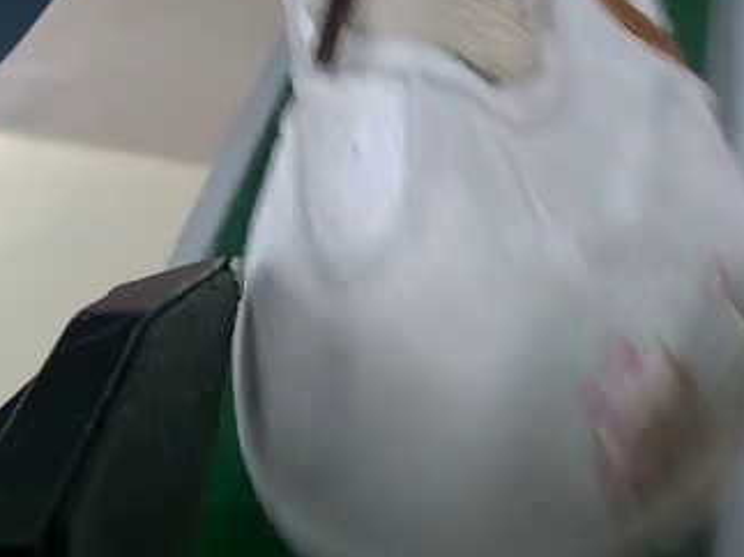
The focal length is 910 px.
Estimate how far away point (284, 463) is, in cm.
9.9
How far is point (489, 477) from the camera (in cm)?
9.0
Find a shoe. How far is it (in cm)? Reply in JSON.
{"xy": [507, 242], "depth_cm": 9.5}
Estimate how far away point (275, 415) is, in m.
0.100
